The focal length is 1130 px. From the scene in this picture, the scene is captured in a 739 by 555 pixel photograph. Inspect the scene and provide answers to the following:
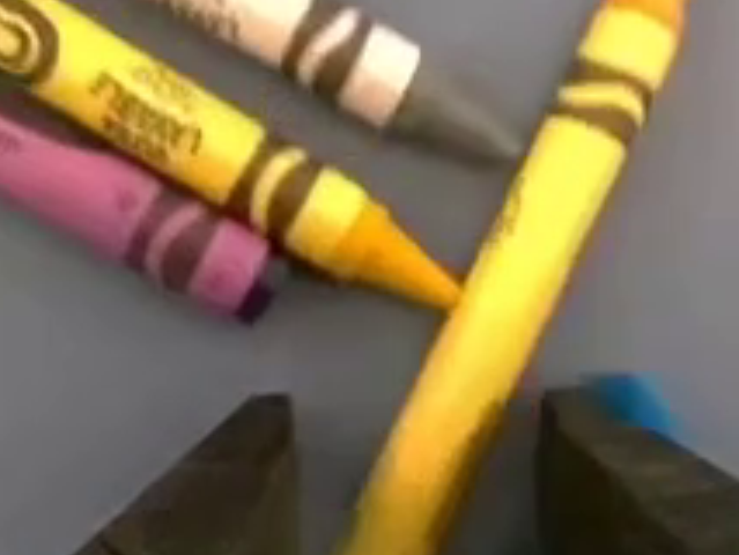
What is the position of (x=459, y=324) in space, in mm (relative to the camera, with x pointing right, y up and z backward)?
(8, -4, -104)

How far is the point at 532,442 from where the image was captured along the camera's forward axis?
0.361 ft

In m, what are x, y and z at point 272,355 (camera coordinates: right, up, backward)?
(-0.010, -0.007, -0.108)

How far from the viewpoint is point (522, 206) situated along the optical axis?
10.5cm

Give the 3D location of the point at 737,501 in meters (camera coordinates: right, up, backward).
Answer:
(0.026, -0.016, -0.082)

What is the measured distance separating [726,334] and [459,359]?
0.029m

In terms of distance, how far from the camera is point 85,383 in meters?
0.106

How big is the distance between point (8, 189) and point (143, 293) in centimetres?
1.6

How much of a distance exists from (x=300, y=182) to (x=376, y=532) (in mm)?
32

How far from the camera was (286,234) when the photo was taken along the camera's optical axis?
10.2 cm

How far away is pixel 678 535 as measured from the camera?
0.251ft

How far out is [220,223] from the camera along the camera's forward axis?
10.2cm

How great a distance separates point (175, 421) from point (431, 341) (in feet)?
0.085

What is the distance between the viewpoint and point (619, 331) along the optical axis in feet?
0.371

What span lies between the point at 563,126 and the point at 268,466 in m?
0.043

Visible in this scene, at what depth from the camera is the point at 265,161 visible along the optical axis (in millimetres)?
101

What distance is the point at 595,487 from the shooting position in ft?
0.293
